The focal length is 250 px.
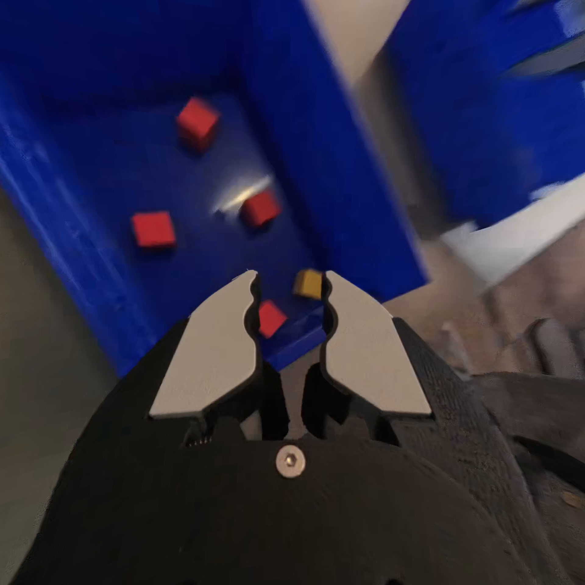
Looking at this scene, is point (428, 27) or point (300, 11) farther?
point (428, 27)

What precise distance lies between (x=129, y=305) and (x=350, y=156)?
20.3cm

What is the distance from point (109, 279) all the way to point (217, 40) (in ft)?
0.76

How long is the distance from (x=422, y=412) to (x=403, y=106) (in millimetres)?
417

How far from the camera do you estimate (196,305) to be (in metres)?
0.23

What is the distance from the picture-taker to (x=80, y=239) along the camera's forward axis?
14.6 centimetres

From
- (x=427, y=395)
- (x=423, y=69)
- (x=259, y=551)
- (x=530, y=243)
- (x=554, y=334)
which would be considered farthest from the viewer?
(x=554, y=334)

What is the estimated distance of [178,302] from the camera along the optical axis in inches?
8.84

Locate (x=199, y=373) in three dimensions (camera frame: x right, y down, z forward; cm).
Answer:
(-2.7, 2.4, 7.2)

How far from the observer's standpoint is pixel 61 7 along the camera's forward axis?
0.15 metres

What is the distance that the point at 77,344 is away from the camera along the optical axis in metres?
0.20

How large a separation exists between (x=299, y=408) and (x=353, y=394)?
220 millimetres

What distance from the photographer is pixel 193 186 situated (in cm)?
23.4

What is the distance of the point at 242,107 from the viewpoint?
0.839 ft

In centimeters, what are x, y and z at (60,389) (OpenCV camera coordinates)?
(-18.2, 7.6, 19.3)

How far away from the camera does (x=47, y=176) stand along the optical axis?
0.482ft

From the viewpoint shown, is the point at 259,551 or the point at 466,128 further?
the point at 466,128
